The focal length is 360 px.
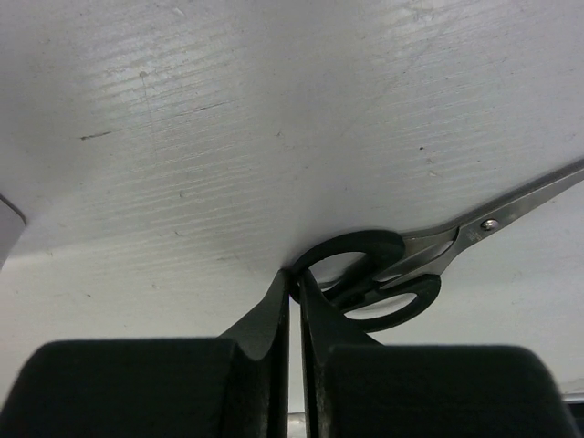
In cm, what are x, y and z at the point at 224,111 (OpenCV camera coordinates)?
(-2.0, -3.0, 9.5)

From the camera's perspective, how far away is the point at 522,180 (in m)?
0.111

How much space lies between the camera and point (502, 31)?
7.9 cm

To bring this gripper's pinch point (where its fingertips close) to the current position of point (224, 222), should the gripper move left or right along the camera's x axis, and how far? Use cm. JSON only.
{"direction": "left", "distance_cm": 2.5}

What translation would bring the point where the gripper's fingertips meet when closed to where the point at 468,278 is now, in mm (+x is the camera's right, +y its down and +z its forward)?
(73, 5, 1)

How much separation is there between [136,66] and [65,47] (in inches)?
0.62

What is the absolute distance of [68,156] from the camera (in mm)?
105

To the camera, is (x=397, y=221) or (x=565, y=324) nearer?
(x=397, y=221)

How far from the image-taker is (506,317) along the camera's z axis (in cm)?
17.6

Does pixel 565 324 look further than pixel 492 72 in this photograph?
Yes

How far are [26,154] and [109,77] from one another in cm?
4.1

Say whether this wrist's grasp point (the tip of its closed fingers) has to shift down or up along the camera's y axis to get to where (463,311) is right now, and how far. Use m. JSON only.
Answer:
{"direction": "down", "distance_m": 0.024}

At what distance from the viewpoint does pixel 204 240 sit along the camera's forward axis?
134 millimetres

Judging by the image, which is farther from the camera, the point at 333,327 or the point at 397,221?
the point at 397,221

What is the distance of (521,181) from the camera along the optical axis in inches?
4.38

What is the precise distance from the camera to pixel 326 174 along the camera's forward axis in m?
0.110

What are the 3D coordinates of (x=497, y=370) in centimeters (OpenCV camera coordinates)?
(1.8, 1.3, 3.2)

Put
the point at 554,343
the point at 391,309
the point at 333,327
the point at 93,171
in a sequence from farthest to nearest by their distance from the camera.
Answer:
the point at 554,343 > the point at 391,309 > the point at 93,171 > the point at 333,327

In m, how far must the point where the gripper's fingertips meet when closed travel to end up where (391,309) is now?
0.056

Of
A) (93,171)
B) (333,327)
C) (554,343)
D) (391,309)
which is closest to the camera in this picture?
(333,327)

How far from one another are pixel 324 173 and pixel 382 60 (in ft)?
0.120

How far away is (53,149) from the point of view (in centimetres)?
10.3

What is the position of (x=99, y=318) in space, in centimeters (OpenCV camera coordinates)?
(-10.1, 4.8, 18.0)

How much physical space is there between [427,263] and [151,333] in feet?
0.478

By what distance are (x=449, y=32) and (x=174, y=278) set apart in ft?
0.431

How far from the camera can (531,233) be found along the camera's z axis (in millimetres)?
129

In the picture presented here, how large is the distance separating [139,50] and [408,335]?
6.88 inches
